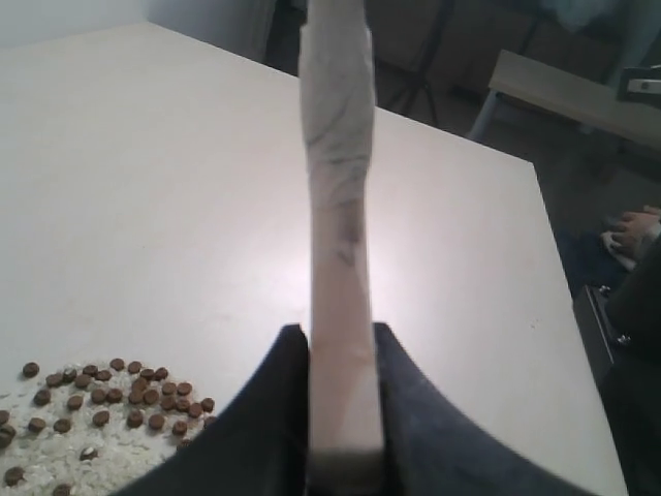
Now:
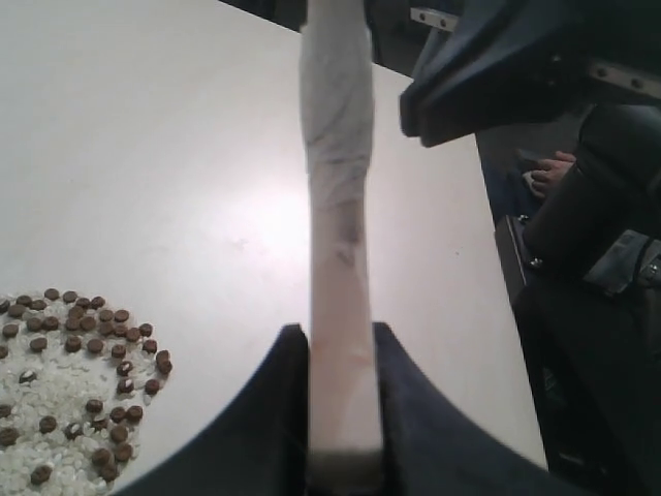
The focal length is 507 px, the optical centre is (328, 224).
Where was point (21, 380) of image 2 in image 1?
[82, 458]
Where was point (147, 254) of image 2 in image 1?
[210, 322]
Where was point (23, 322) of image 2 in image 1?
[87, 394]
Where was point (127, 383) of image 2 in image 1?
hidden
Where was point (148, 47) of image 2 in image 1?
[217, 116]
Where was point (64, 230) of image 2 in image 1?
[132, 297]
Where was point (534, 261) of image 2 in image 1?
[621, 338]
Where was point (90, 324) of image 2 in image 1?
[153, 398]
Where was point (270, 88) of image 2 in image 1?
hidden
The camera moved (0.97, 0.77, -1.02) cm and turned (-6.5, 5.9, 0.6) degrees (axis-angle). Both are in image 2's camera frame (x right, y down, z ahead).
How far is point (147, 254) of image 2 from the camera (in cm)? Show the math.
Match in image 1: (210, 322)
Lens distortion: small
Without the rotation = (210, 322) rotated by (6.5, -5.9, -0.6) degrees = (156, 267)
Shift in y = 267 - 254 = 13 px
Pixels from centre = 267 - 224 = 43 px
Depth = (focal length · move down - pixels from centre · move ahead) / shift = (507 · 0.77 - 43 · (-1.02)) / 13 = (390.39 - (-43.86)) / 13 = 434.25 / 13 = 33.4 cm
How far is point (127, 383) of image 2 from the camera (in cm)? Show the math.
Match in image 1: hidden, so can't triangulate
Estimated depth ≈ 26.1 cm
